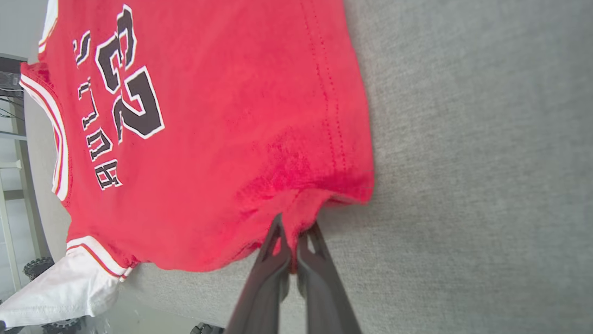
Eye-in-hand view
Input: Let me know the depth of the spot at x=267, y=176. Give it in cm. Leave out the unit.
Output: 13.5
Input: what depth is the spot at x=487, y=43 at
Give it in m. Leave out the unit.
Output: 0.092
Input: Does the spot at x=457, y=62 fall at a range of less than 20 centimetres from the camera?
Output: yep
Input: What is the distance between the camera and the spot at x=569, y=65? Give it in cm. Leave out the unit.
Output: 8.0
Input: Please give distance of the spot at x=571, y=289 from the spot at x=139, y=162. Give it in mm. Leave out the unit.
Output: 244
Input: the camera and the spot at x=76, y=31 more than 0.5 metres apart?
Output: nope
